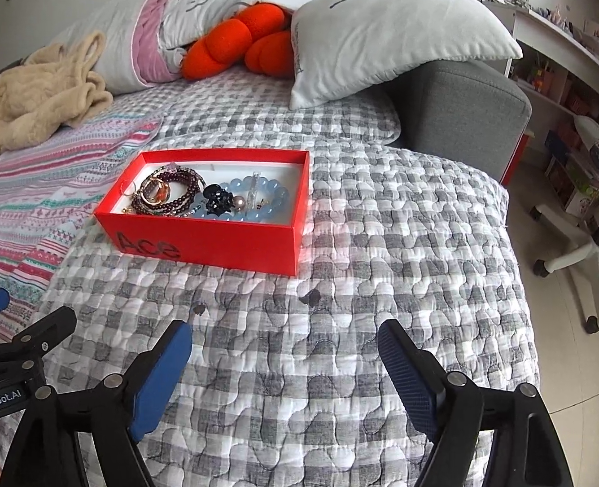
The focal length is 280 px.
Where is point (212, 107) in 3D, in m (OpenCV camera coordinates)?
(-0.168, -0.267, 0.475)

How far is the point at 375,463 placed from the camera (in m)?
0.126

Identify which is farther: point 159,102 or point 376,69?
point 159,102

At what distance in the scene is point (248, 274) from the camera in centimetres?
22.2

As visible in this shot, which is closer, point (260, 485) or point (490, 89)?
point (260, 485)

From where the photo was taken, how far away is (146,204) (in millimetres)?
220

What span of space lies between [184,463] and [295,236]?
0.174m

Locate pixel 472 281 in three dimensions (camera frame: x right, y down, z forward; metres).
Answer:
(0.156, 0.033, 0.211)

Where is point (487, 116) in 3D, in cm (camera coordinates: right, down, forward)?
(27.5, -18.4, 29.9)

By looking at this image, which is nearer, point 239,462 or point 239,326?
point 239,462

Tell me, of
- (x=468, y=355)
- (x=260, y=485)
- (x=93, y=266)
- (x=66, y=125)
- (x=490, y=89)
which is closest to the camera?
(x=260, y=485)

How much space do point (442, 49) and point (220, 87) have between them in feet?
1.632

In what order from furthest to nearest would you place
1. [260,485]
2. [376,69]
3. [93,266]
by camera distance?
[376,69]
[93,266]
[260,485]

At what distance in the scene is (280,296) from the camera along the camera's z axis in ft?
0.676

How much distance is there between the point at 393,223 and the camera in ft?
0.838

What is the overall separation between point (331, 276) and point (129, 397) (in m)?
0.176

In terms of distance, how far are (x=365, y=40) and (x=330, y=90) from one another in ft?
0.355

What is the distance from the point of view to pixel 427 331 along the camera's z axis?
18.5 cm

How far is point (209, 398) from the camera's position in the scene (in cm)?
15.5

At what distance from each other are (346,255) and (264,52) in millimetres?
566

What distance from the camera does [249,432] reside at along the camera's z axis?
5.56 inches

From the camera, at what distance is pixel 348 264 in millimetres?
226

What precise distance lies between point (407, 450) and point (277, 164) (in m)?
0.249
